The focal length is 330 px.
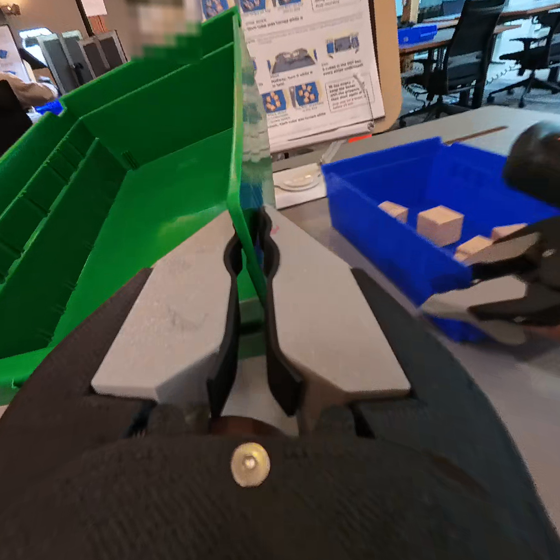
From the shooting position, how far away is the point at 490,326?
28.7 centimetres

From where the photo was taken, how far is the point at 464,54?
8.732 ft

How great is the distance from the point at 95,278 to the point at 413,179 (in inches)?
19.77

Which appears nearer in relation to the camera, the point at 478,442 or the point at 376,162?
the point at 478,442

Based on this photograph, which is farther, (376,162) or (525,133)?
(376,162)

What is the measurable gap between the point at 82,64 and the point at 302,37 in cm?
162.6

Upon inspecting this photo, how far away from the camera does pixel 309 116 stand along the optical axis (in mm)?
512

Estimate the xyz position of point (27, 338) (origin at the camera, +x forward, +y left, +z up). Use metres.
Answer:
(0.213, 0.169, -0.036)

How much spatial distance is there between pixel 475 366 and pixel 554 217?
147mm

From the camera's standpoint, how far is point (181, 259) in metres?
0.096

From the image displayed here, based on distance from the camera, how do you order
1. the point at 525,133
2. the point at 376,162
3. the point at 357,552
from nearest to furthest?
1. the point at 357,552
2. the point at 525,133
3. the point at 376,162

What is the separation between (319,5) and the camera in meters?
0.457

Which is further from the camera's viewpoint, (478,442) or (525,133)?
(525,133)

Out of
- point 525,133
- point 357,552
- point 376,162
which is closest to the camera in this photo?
point 357,552

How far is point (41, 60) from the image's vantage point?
6.791 feet

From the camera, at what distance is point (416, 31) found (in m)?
2.624

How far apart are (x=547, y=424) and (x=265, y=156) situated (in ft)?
0.984

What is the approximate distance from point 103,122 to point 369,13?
1.491 feet

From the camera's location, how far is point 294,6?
0.449 m

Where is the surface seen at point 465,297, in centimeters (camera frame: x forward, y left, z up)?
(27.9, -14.5, -0.9)

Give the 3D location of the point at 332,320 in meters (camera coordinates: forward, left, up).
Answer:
(0.082, -0.012, -0.008)

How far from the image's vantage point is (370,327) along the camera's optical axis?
82mm

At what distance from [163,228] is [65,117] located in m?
0.170
